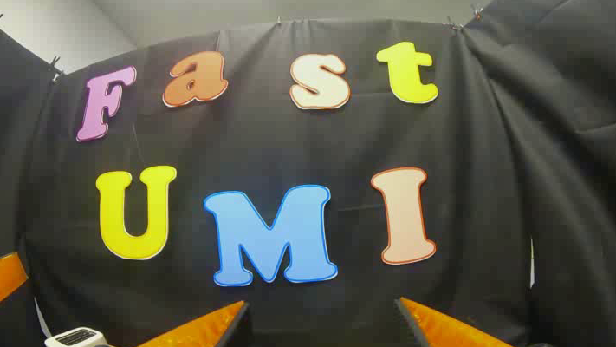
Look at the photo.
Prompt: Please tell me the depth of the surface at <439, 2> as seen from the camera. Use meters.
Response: 1.652 m.

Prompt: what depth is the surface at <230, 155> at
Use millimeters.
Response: 792 mm.

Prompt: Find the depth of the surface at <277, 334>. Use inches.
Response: 26.7 in.

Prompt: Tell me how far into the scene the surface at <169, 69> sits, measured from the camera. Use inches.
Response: 34.0 in.

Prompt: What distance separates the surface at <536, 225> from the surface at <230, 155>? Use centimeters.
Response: 95.7 cm.

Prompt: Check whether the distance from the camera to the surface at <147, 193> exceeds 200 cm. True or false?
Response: False.

